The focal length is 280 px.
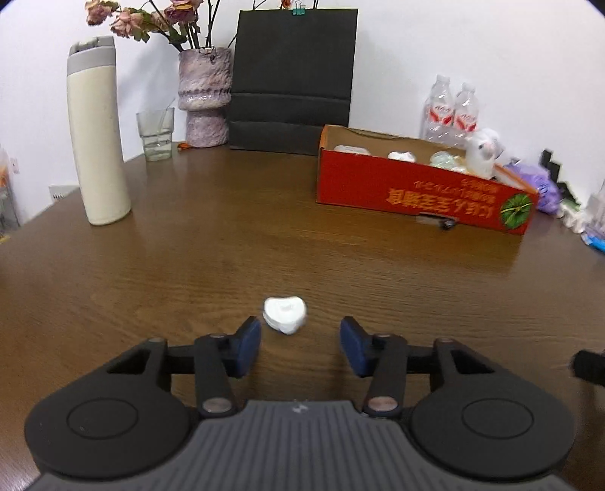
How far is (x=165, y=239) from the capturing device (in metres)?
0.258

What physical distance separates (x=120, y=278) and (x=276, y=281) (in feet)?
0.445

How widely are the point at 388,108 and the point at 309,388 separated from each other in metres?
0.629

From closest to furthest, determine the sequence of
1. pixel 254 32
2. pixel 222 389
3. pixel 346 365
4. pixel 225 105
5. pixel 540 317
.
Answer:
pixel 222 389 → pixel 346 365 → pixel 540 317 → pixel 254 32 → pixel 225 105

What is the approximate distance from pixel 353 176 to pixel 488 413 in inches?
11.67

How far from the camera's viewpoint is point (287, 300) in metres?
0.186

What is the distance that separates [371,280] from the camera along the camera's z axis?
0.225 metres

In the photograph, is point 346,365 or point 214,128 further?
point 214,128

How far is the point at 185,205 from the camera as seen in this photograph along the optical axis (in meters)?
0.324

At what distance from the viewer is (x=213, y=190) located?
36.6 cm

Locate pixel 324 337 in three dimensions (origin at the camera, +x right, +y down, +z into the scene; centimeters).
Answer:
(1.5, 5.4, 17.4)

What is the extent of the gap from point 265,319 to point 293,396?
0.190ft

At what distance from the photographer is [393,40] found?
47.9 cm

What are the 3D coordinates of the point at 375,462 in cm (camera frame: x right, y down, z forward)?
(1.4, 3.9, 4.1)

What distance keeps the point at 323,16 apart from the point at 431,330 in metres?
0.558

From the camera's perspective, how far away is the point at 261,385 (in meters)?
0.142

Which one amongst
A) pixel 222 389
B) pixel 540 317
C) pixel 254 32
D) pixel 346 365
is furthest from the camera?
pixel 254 32

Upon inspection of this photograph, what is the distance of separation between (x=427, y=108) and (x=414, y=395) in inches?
23.88

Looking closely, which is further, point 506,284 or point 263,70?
point 263,70

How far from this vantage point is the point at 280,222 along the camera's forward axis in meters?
0.298

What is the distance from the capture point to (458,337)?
175mm

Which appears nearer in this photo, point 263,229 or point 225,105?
point 263,229

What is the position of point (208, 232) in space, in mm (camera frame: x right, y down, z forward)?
(-94, -21, 274)
